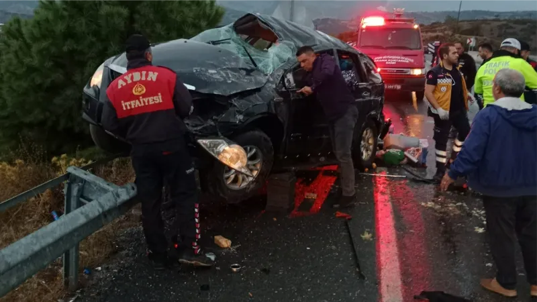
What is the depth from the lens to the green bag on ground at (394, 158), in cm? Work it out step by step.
Edge pixels: (382, 157), (404, 157)
True size across the line of sight ~ 34.6 cm
Size in pixels = 404 - 382 = 22 px
Focal length ~ 460 px
Depth = focal length * true size / size in pixels = 460 * 34.6 / 22 = 723.5 cm
